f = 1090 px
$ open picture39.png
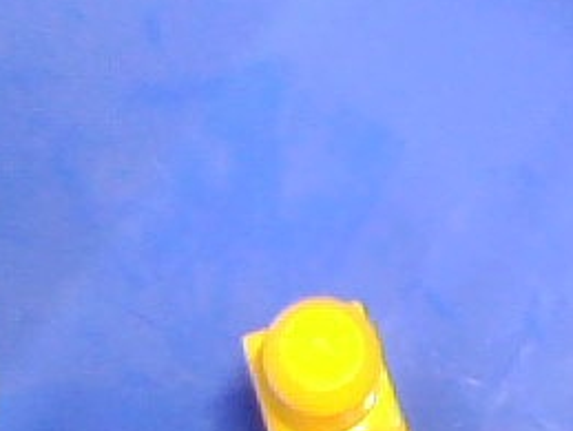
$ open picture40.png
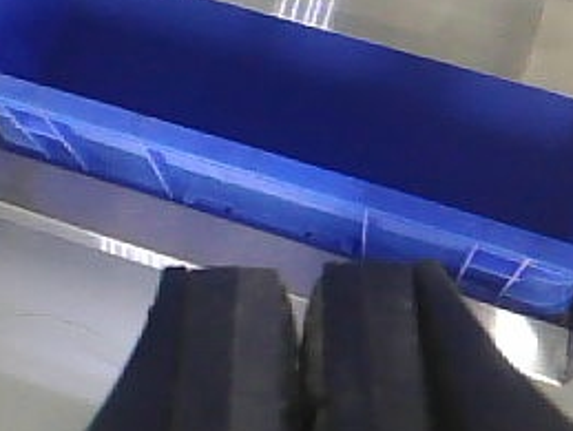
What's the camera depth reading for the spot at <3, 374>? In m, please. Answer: 1.197 metres
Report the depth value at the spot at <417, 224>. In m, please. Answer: 0.613 metres
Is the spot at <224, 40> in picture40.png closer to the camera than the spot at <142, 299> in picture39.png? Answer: no
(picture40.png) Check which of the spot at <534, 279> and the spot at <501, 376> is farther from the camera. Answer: the spot at <534, 279>
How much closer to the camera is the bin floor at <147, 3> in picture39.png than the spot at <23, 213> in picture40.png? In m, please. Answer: 0.472 metres
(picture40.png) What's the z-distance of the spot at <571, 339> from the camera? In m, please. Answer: 0.675 metres
